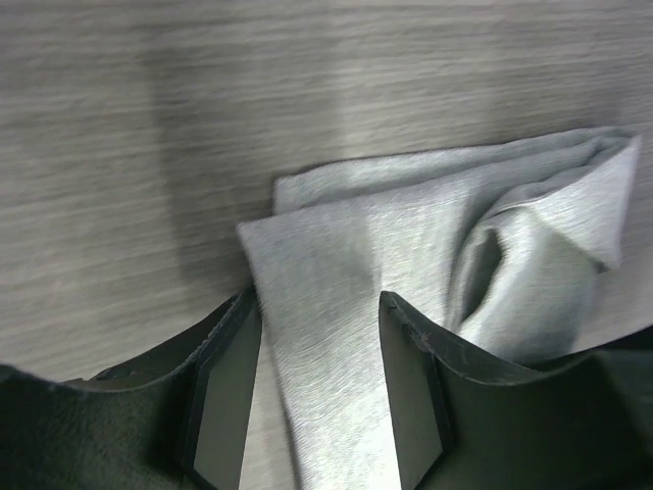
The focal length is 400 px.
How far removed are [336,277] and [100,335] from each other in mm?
87

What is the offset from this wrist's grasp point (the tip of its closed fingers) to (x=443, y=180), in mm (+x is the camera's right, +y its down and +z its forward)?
(48, -44, 6)

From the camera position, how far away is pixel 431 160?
0.503ft

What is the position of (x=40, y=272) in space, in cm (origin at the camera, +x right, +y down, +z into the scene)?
(-9.0, 0.8, 12.4)

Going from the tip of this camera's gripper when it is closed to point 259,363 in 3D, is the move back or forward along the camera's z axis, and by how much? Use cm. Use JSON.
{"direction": "forward", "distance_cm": 2.0}

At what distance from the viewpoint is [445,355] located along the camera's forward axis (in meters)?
0.081

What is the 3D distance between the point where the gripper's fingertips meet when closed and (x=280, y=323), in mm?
21

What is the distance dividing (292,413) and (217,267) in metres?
0.081

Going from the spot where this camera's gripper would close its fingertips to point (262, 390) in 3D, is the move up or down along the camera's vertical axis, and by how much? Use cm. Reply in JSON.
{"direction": "down", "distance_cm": 4.5}

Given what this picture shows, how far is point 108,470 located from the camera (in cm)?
5.0

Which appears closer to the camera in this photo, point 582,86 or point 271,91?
point 271,91

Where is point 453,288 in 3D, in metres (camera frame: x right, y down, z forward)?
(0.055, 0.018, 0.176)

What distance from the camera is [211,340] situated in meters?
0.093

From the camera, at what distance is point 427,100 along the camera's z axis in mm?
142

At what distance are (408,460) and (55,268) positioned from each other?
118 mm

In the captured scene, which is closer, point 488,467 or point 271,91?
point 488,467

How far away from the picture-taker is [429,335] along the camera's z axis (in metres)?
0.095

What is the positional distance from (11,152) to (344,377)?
0.472 ft

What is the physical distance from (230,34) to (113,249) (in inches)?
2.97

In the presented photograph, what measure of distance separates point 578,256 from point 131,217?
187 mm

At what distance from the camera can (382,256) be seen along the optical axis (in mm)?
159

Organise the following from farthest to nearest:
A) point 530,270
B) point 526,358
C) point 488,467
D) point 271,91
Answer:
point 526,358
point 530,270
point 271,91
point 488,467

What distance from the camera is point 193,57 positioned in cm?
11.2

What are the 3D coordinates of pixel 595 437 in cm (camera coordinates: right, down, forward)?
(2.4, 1.7, 3.6)

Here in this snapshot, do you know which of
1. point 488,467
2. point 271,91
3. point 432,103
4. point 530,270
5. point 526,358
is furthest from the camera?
point 526,358

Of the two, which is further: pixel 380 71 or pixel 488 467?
pixel 380 71

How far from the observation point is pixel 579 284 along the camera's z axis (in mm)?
194
